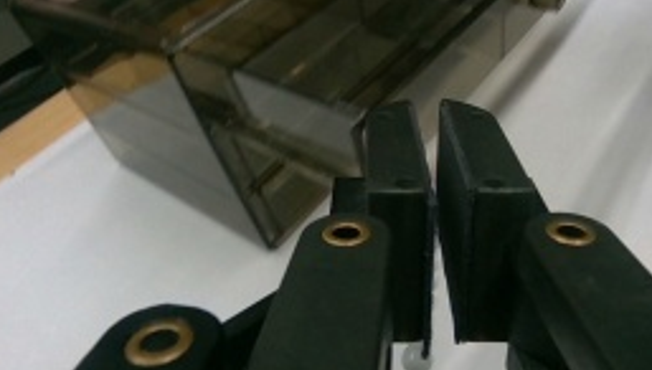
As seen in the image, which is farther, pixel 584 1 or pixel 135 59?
pixel 584 1

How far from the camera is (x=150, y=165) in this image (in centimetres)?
28.8

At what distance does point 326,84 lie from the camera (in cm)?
23.9

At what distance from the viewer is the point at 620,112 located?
0.826 ft

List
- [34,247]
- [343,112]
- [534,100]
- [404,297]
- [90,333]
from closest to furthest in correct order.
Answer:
[404,297] < [343,112] < [90,333] < [534,100] < [34,247]

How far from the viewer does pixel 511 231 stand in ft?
0.26

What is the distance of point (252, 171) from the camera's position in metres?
0.23

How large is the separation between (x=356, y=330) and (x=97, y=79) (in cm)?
22.9

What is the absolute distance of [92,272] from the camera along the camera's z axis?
275 mm

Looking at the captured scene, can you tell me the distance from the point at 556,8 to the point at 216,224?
0.18 meters

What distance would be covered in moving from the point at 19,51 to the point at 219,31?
66.15 inches

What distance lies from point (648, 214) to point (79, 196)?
287 millimetres

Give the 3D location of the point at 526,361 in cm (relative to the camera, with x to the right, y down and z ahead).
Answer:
(3.0, 2.6, 7.9)

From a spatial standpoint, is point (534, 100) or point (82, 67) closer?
point (82, 67)

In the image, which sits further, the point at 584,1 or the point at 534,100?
the point at 584,1

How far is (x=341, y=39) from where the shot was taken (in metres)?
0.24

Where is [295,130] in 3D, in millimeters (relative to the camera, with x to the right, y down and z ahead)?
(-9, -17, 171)

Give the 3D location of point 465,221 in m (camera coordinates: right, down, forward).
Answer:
(0.021, 0.006, 0.082)

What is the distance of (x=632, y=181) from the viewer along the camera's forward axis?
22.3 cm

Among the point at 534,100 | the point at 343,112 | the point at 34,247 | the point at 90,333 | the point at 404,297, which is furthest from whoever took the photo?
the point at 34,247

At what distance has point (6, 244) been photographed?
1.008ft

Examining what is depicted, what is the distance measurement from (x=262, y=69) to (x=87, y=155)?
7.17 inches

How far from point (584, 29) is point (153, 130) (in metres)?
0.24
